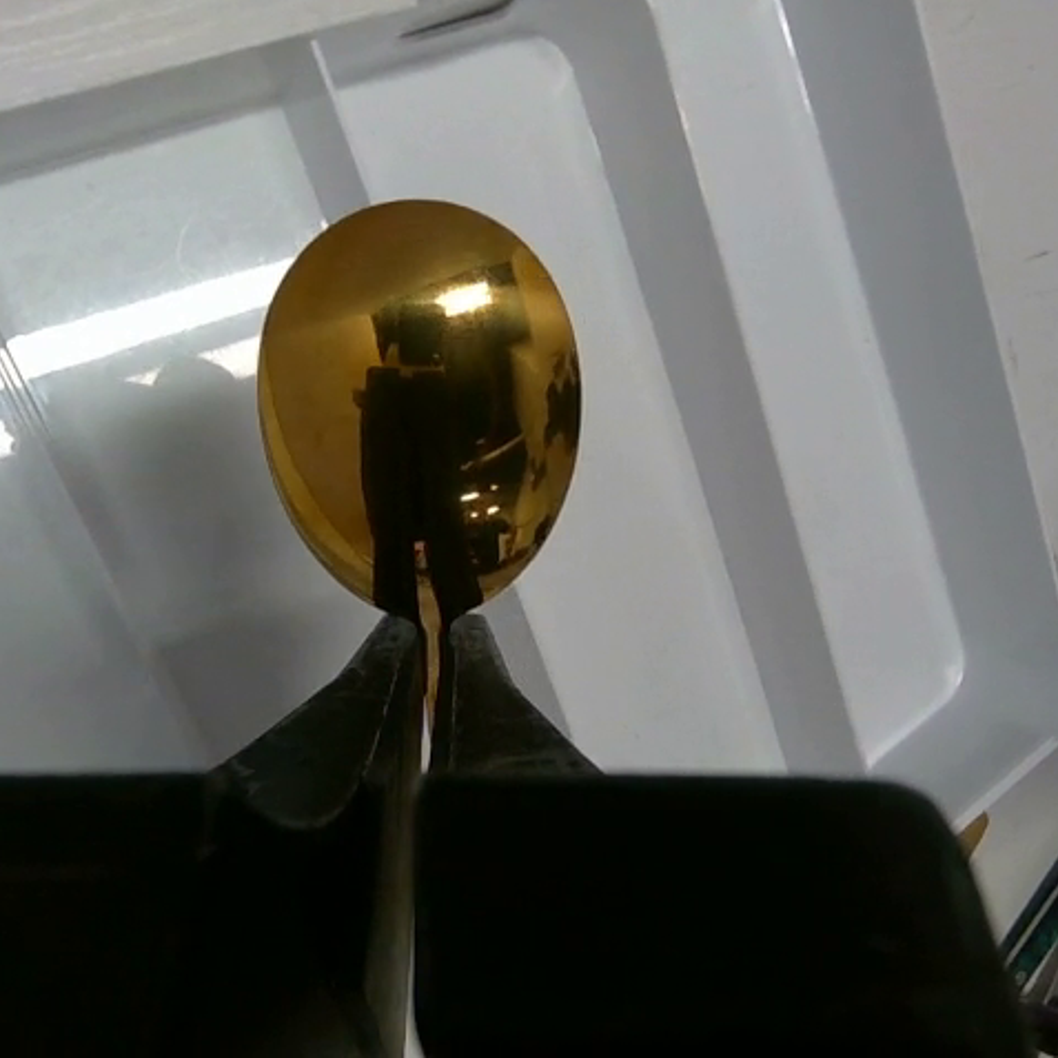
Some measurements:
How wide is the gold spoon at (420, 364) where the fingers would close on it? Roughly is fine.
5 centimeters
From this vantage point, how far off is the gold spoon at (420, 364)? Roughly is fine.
11 centimeters
